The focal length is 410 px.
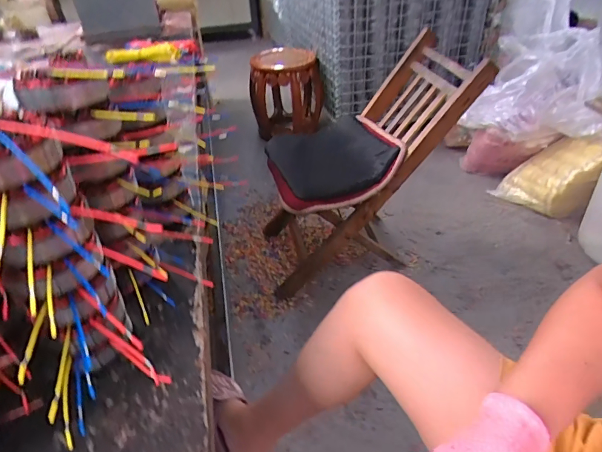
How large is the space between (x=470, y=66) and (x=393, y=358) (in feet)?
4.845

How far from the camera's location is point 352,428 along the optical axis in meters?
0.926

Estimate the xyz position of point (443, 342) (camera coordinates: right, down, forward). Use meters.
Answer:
(0.172, 0.140, 0.495)

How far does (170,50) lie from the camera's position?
131.6cm

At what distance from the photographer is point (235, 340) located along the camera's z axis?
1115mm

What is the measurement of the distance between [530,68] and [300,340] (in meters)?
1.144

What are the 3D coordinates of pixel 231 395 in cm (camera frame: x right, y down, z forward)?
(-12.8, 31.3, 75.3)

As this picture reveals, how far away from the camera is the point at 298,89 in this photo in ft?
5.930

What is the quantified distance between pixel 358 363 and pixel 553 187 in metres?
1.145

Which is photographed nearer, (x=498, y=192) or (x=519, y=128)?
(x=519, y=128)

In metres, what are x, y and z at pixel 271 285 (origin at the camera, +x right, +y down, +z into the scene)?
(-0.093, 0.184, 1.264)

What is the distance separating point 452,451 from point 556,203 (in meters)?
1.336

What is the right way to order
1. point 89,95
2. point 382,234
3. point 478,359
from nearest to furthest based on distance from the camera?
point 89,95 < point 478,359 < point 382,234

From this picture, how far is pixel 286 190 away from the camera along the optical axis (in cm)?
104.8

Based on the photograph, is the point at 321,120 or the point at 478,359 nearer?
the point at 478,359

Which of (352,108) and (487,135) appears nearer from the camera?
(487,135)

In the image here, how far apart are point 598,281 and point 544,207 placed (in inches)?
45.96

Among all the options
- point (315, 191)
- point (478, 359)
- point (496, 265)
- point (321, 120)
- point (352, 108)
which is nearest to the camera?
point (478, 359)

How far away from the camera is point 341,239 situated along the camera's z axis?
1.120 m

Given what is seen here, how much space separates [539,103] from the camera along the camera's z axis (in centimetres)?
131.9

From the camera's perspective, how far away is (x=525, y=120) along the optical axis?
1.317 meters

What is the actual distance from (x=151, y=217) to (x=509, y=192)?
1312 millimetres

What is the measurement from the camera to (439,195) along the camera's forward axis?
1534 mm
